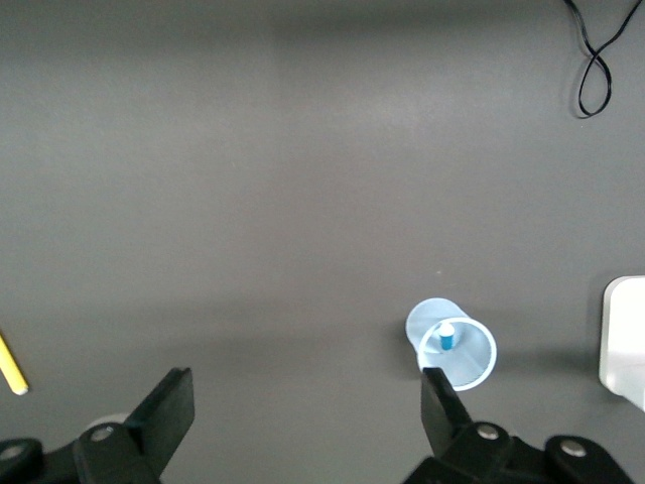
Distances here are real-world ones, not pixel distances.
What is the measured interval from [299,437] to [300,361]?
0.398 ft

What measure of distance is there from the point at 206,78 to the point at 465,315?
448 millimetres

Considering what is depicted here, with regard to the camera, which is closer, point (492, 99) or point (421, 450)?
point (492, 99)

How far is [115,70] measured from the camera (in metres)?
0.486

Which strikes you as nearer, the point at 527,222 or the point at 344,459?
the point at 527,222

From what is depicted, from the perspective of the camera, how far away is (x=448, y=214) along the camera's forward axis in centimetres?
51.3

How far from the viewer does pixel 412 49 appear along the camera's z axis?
0.479 metres

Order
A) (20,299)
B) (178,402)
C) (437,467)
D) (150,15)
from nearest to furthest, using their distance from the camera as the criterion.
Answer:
(437,467) → (178,402) → (150,15) → (20,299)

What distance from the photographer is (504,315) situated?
536 millimetres

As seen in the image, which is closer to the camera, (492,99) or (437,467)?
(437,467)

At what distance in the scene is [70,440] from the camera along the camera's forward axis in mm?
581

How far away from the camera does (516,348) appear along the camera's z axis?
1.788 feet

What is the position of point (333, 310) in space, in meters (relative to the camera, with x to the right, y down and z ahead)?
(0.011, 0.092, 0.538)

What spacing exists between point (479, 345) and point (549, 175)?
23.8 centimetres

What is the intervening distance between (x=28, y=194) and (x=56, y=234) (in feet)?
0.206

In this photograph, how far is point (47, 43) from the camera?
482 mm

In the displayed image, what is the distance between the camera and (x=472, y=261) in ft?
1.718

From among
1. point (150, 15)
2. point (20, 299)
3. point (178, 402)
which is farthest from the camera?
point (20, 299)

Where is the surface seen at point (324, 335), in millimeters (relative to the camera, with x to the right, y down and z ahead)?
(-2, 128, 545)

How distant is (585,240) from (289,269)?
1.303 feet

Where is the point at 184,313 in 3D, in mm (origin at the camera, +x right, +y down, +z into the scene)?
(-195, 97, 542)

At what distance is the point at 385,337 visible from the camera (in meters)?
0.544

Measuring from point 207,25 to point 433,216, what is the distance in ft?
1.221
